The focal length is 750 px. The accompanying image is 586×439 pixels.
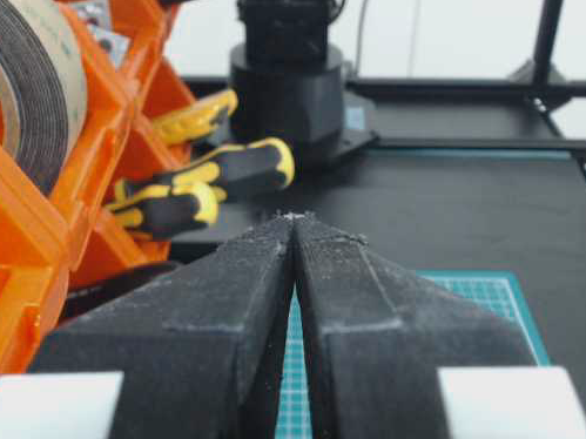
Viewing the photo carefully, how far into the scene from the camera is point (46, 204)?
22.5 cm

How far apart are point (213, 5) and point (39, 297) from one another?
6.002 ft

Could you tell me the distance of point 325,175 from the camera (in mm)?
769

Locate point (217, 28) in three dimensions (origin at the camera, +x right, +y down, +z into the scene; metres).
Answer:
(-0.199, -0.504, 1.966)

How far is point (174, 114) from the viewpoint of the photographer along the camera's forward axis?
1.633 ft

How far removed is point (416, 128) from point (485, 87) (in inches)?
5.73

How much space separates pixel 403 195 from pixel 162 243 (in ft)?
1.247

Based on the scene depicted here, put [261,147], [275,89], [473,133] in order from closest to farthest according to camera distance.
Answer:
[261,147]
[275,89]
[473,133]

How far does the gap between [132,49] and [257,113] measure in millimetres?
398

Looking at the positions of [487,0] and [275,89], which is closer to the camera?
[275,89]

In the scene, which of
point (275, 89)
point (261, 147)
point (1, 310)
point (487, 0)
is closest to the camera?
point (1, 310)

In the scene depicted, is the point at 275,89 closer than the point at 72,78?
No

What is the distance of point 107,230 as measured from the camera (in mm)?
344

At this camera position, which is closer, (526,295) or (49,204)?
(49,204)

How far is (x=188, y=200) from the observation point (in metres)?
0.385

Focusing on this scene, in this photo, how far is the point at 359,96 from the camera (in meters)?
0.938

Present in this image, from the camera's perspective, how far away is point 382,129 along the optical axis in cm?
86.4

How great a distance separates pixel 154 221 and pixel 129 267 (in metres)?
0.036

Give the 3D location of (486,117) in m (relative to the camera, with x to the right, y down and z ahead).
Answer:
(0.236, -0.124, 0.904)

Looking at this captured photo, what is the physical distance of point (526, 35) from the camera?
1956 millimetres

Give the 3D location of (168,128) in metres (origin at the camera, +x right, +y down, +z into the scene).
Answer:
(-0.081, -0.059, 0.487)

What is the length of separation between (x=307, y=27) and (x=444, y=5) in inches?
50.36

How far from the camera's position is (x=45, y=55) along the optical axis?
0.237 meters
